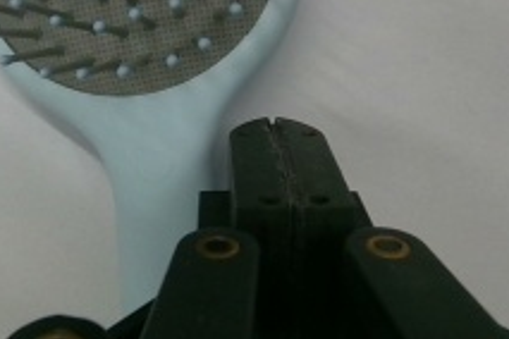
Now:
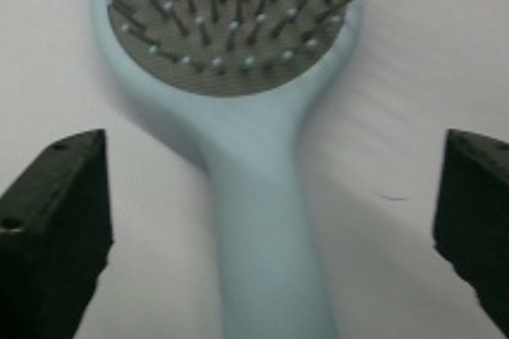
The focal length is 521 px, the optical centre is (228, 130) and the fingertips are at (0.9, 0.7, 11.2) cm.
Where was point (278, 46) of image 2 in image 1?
[185, 30]
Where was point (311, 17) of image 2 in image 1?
out of view
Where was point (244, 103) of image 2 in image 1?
[145, 102]
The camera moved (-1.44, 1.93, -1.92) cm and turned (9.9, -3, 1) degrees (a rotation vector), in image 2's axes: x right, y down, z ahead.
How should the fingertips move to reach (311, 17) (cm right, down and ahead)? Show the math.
Same point in image 1: out of view, so can't triangulate
Estimated depth ~ 14.3 cm
Right of the camera = (x - centre x) * depth / focal length = (311 - 228) * 14.3 / 521 = 2.3 cm
Down from the camera = (y - centre y) * depth / focal length = (17 - 130) * 14.3 / 521 = -3.1 cm
Offset = (right, down, depth) - fingertips = (2.3, -3.1, 14.3) - (0.9, 0.7, 11.2) = (1.4, -3.8, 3.1) cm
Between the fingers? no
